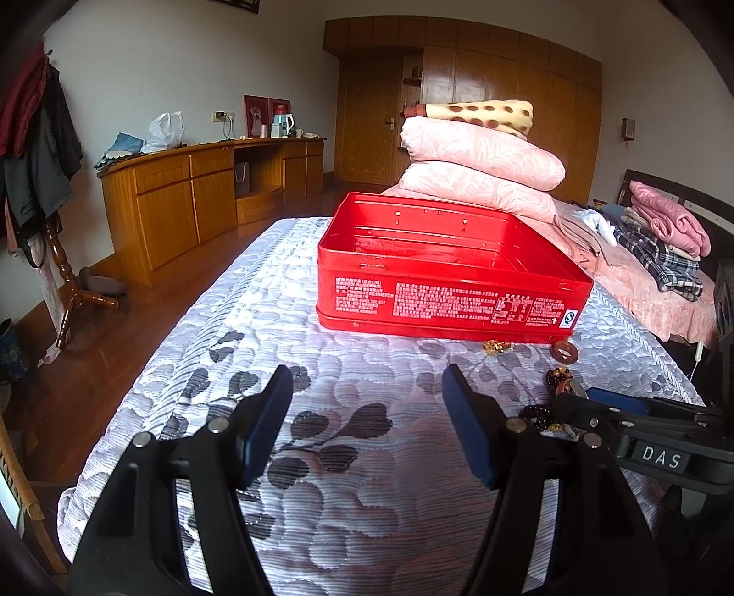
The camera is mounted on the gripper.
Checking: how far is the spot at (347, 452) from my camera right now?
13.4 centimeters

Could you estimate how much farther the spot at (586, 255) is from the camera than the spot at (215, 338)?
52.2 centimeters

Does the camera see the spot at (532, 230) at a greater distance than the spot at (362, 357)? Return a boolean.
True

Estimate the distance between the camera and the spot at (213, 353).
18.5 centimeters

